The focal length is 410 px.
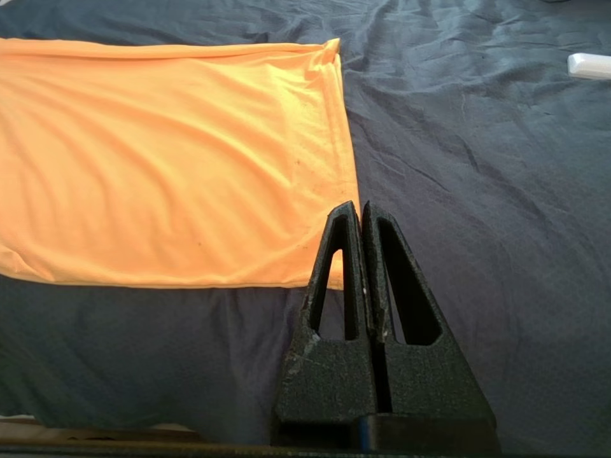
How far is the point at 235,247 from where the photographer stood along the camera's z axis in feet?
1.26

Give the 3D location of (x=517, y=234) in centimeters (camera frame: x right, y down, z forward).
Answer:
(20.4, 0.5, 38.3)

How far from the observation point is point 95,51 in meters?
0.56

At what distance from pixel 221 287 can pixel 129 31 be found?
49.1 cm

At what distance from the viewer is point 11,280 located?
403 mm

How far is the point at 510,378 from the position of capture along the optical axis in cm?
34.0

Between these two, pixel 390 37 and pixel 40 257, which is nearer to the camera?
pixel 40 257

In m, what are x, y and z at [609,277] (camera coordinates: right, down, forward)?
(0.282, 0.045, 0.362)

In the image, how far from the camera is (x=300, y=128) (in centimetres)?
45.2

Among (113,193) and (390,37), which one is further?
(390,37)

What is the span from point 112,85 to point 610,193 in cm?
58.8

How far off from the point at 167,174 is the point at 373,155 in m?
0.22

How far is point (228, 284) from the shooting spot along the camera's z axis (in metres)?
0.37

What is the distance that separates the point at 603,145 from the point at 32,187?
2.044ft

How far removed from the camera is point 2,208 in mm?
424

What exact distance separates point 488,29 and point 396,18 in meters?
0.14

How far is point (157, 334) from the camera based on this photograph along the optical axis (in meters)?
0.38

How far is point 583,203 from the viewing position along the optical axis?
1.309 feet

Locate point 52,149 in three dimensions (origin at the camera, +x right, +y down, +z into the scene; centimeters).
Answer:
(-28.2, -8.8, 46.3)

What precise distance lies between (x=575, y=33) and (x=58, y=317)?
749mm
